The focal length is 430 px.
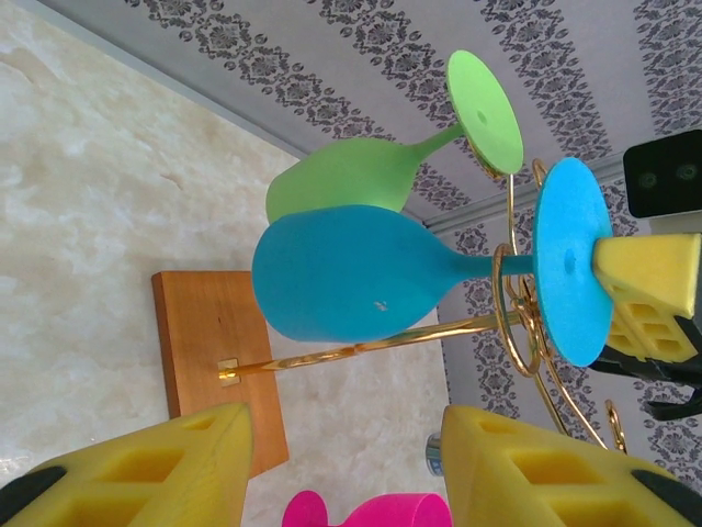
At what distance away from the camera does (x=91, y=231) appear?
38.3cm

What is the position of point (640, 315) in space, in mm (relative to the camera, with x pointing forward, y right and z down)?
(175, 122, 20)

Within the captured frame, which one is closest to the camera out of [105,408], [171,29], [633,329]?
[633,329]

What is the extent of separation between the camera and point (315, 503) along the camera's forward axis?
1.651ft

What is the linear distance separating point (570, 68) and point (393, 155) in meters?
0.448

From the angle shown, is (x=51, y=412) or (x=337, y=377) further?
(x=337, y=377)

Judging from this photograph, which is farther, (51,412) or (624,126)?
(624,126)

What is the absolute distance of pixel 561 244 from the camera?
0.148 meters

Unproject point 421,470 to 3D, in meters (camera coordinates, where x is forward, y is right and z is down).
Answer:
(0.701, 0.127, 0.332)

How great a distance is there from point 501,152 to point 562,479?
0.204m

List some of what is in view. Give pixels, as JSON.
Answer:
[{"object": "blue wine glass", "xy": [340, 275]}, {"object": "green wine glass", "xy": [351, 176]}]

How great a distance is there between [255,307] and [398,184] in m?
0.268

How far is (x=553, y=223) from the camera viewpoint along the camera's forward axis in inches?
5.66

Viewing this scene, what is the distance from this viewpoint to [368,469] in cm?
59.7

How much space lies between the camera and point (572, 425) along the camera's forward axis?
0.757m

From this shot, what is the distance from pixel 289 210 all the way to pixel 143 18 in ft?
1.066

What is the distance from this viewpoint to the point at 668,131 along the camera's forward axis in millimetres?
721

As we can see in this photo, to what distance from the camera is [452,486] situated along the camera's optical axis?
86 mm
